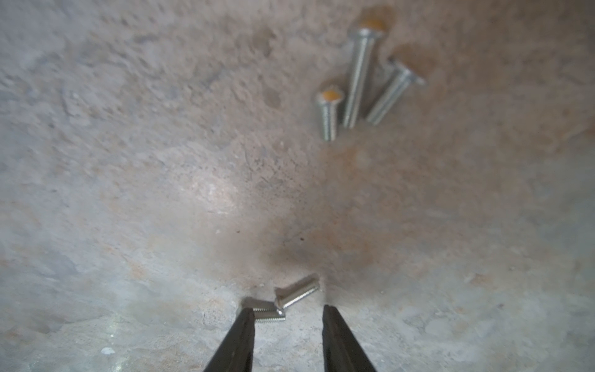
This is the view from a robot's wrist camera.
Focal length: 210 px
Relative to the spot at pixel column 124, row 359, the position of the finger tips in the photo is higher.
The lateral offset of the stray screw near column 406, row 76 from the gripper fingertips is 3.2 centimetres to the right.
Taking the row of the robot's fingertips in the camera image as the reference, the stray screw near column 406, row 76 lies above it.
